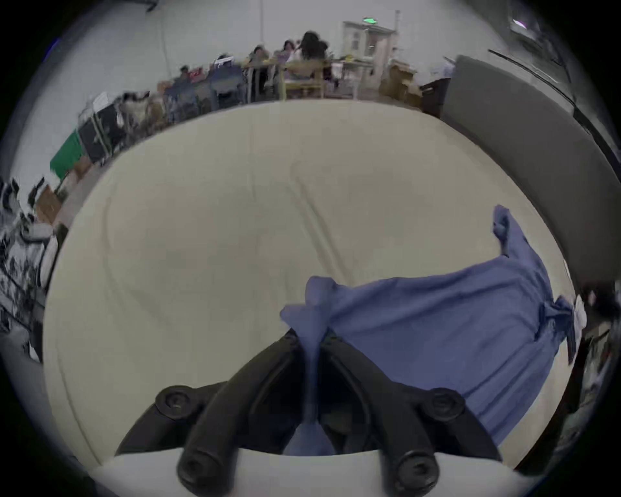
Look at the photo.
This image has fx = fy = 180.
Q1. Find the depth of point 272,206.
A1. 28.1 cm

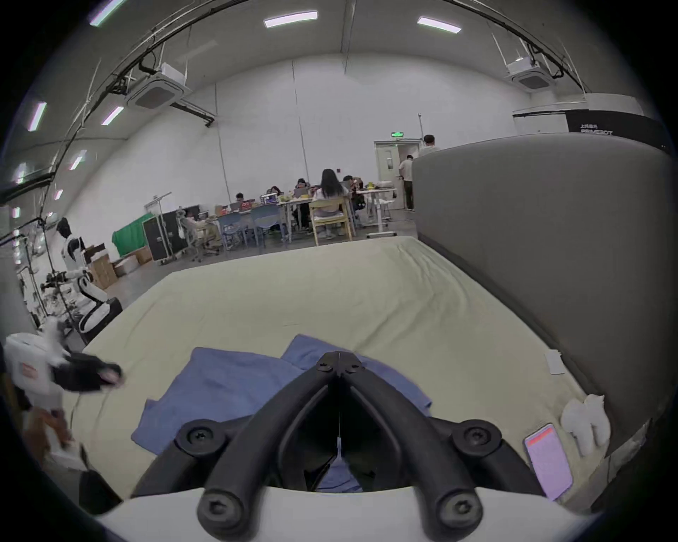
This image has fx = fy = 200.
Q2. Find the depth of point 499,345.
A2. 38.2 cm

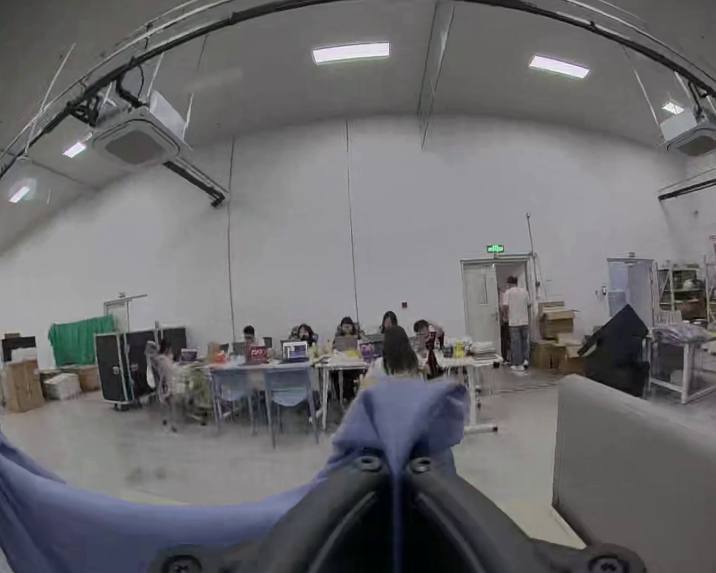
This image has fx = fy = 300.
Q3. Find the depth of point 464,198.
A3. 595.4 cm

